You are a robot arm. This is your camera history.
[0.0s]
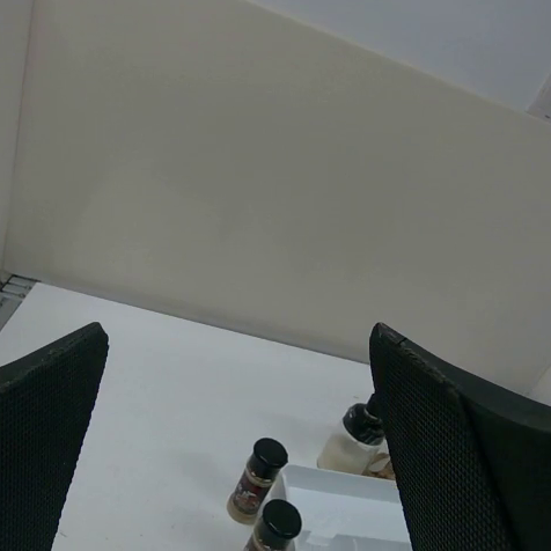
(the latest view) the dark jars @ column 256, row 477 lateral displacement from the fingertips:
0.009 meters right.
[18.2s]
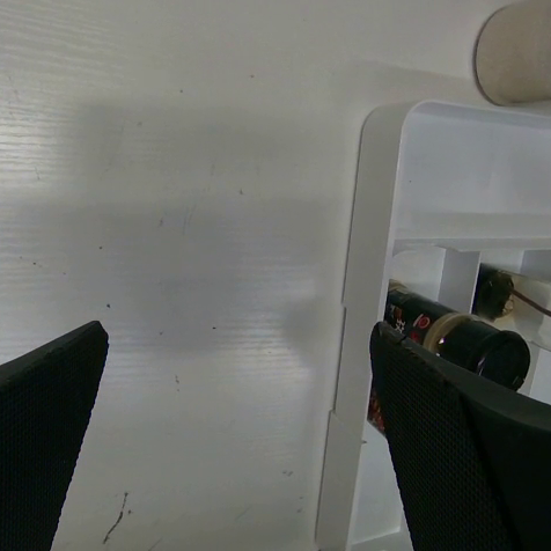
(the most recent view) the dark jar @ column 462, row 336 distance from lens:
0.239 meters.
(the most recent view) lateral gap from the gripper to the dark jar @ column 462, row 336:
0.116 meters right.
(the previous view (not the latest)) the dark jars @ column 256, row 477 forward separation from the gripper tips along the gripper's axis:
0.068 meters.
